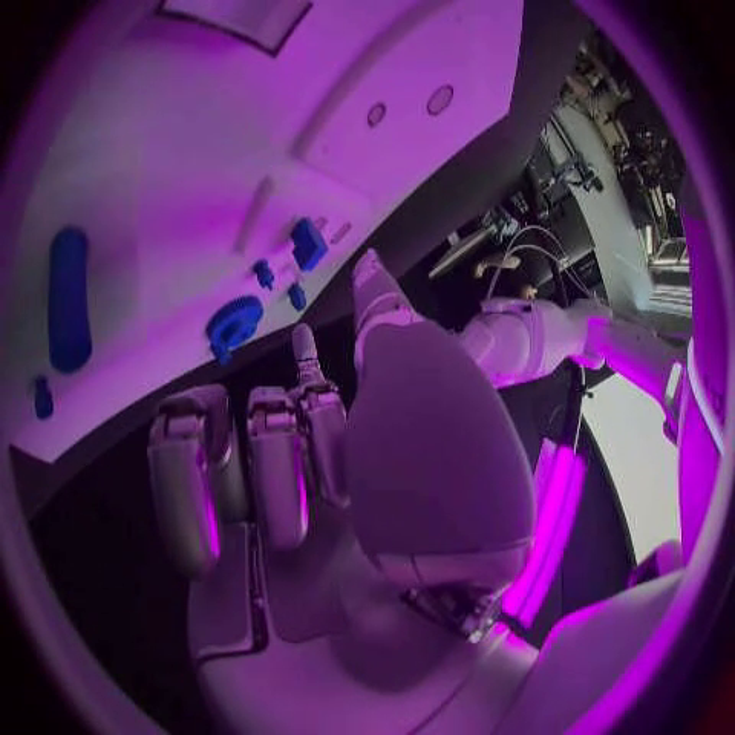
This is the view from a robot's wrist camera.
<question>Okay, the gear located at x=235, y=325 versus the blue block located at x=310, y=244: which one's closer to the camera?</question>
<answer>the blue block</answer>
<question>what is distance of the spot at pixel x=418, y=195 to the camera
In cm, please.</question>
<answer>21.3 centimetres</answer>
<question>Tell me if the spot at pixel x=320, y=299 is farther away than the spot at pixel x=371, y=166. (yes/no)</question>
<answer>yes</answer>
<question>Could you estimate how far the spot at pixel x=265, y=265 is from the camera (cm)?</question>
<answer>15.1 centimetres</answer>
